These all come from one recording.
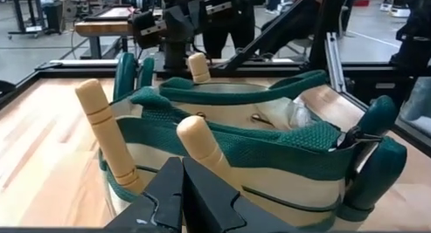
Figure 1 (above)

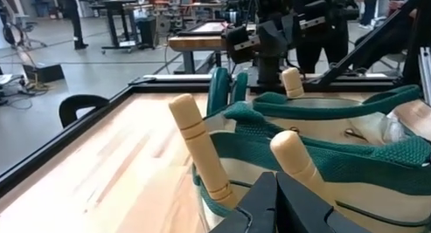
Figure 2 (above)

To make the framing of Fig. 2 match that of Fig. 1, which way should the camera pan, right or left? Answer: right
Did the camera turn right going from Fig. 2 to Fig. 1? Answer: yes
